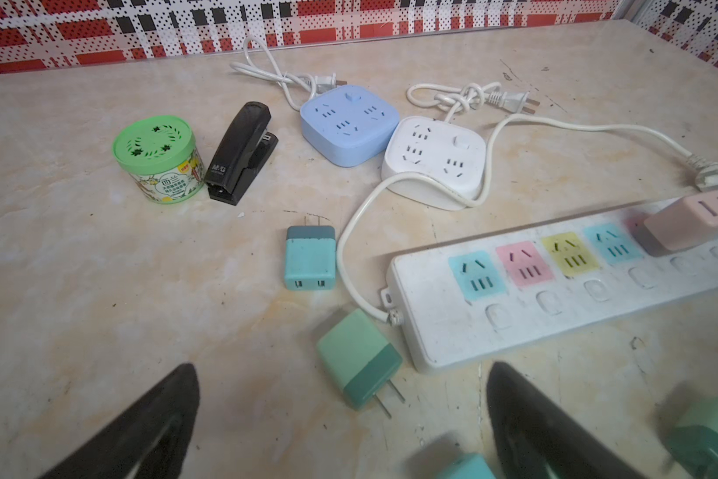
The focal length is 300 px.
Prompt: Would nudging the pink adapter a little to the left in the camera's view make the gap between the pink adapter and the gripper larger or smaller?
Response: smaller

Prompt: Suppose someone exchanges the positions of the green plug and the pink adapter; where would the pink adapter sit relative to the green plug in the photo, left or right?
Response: left

